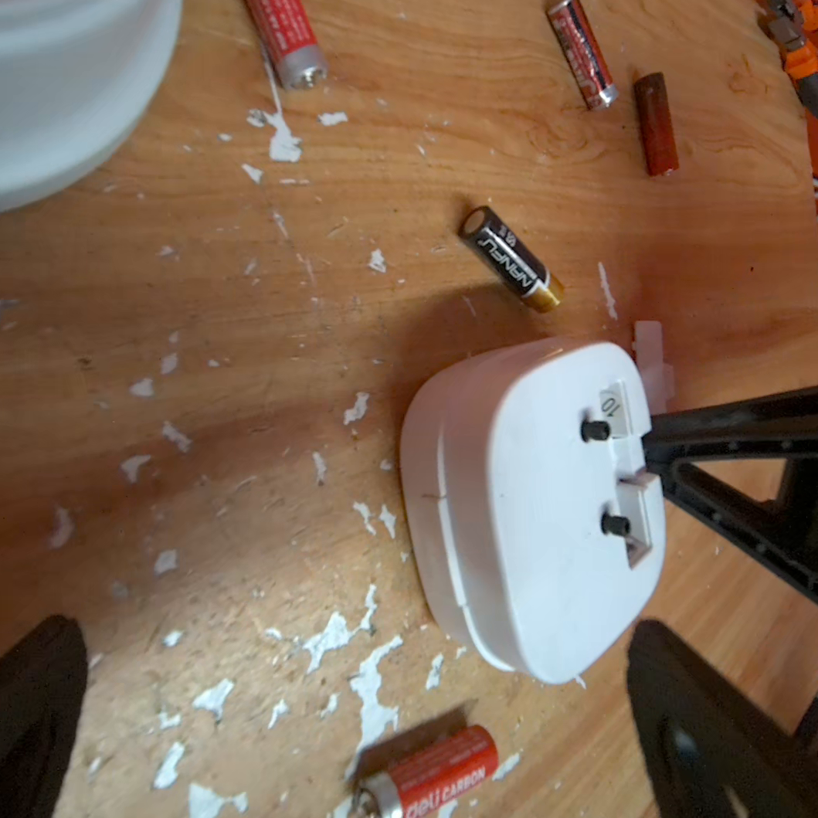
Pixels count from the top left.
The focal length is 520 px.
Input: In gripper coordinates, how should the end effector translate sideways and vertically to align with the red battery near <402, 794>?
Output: Right: 1.0 cm, down: 8.2 cm
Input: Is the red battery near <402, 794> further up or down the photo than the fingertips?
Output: Down
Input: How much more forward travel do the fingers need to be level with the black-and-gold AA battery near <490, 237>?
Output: 11.8 cm
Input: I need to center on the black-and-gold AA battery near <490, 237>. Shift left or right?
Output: Right
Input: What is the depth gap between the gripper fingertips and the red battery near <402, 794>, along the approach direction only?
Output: 1.5 cm
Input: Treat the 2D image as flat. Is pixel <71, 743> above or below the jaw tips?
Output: Below
